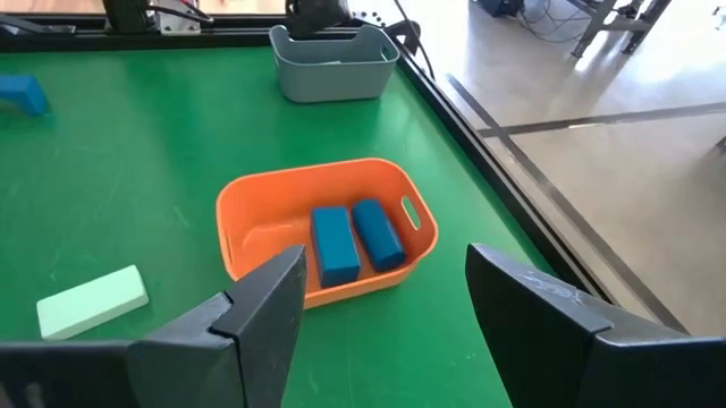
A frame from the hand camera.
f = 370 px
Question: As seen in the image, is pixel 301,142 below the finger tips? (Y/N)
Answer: N

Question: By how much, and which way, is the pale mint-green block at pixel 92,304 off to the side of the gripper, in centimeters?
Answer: Left: 19.3 cm

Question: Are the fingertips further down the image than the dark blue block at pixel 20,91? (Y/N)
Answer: Y

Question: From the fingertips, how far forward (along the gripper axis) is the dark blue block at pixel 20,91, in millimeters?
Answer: 276 mm

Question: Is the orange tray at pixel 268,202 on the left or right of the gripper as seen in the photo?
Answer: Left

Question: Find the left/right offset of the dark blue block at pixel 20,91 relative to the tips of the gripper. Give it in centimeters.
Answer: Left: 34.3 cm

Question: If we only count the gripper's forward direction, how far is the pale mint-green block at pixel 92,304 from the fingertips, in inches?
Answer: 4.4 in

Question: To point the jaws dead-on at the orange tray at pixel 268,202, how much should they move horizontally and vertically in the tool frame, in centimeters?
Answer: Left: 8.7 cm; down: 5.2 cm

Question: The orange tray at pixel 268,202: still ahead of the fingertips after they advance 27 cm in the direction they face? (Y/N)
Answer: N

